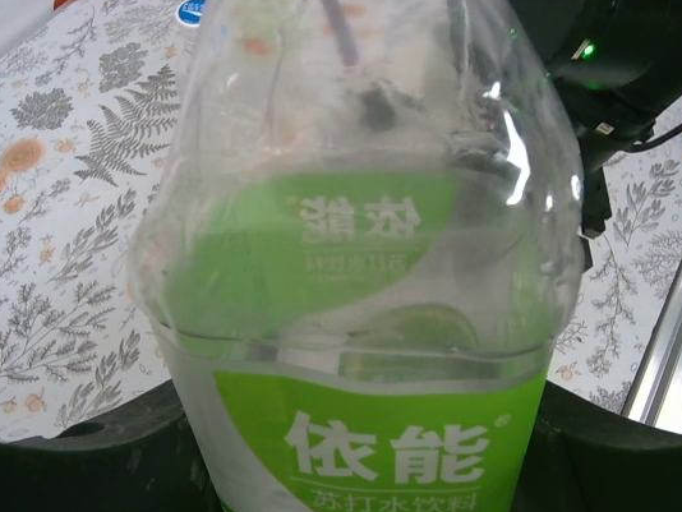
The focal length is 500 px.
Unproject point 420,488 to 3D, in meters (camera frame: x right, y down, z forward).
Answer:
(0.012, 0.036, 0.075)

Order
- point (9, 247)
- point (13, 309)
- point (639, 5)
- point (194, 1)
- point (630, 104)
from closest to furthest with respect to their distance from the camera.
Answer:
point (639, 5)
point (630, 104)
point (194, 1)
point (13, 309)
point (9, 247)

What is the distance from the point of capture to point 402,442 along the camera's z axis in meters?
0.072

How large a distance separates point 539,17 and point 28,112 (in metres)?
0.533

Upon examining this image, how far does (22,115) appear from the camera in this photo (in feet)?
1.723

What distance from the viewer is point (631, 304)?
0.388m

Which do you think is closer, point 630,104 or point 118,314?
point 630,104

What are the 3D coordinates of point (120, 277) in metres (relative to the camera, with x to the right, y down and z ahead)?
(-0.186, 0.019, 0.429)

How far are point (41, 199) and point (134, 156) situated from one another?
0.092m

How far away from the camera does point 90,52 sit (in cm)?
56.4

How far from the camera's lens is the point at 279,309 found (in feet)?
0.240

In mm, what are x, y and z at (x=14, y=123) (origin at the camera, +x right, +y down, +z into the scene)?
(-331, -135, 521)

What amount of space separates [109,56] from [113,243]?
242 mm

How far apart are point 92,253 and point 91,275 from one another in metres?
0.022

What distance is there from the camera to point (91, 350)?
400 millimetres

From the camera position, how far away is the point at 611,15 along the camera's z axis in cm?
15.9

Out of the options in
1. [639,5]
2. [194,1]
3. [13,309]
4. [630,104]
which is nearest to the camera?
[639,5]

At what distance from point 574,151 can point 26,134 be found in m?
0.511

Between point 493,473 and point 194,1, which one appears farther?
point 194,1

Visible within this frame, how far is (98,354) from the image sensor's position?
1.306 feet

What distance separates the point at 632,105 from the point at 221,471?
0.229 meters

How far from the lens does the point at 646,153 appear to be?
455 millimetres

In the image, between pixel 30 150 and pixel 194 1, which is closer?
pixel 194 1
